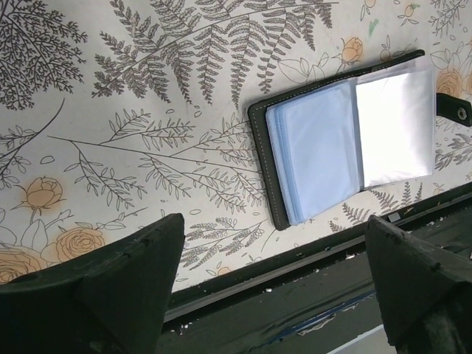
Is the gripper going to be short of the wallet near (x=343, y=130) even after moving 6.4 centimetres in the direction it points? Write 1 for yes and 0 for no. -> 1
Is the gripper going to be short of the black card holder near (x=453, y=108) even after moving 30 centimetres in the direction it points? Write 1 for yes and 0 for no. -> 0
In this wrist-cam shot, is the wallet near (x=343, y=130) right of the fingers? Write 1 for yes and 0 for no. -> 1
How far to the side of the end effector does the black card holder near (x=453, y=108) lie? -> Right by 14.6 centimetres.
